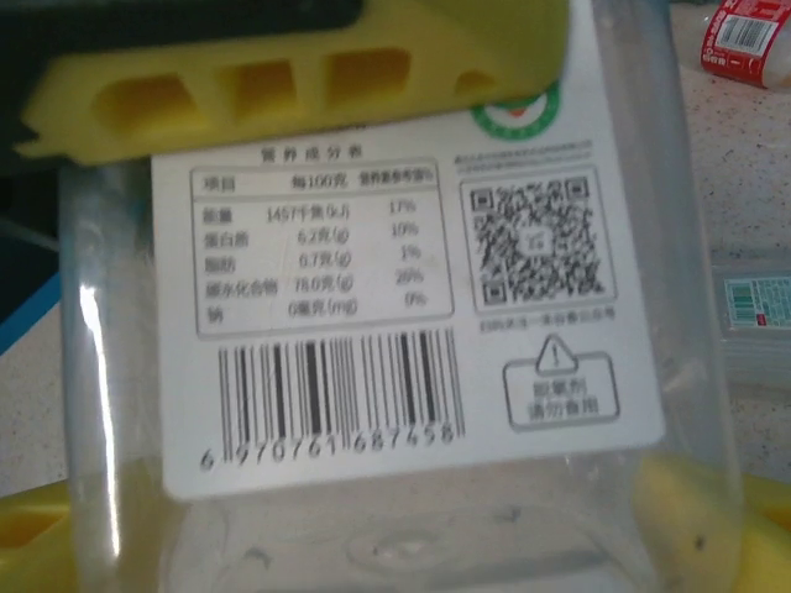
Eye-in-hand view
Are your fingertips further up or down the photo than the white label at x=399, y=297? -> down
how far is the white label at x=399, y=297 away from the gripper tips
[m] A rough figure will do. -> 0.05 metres
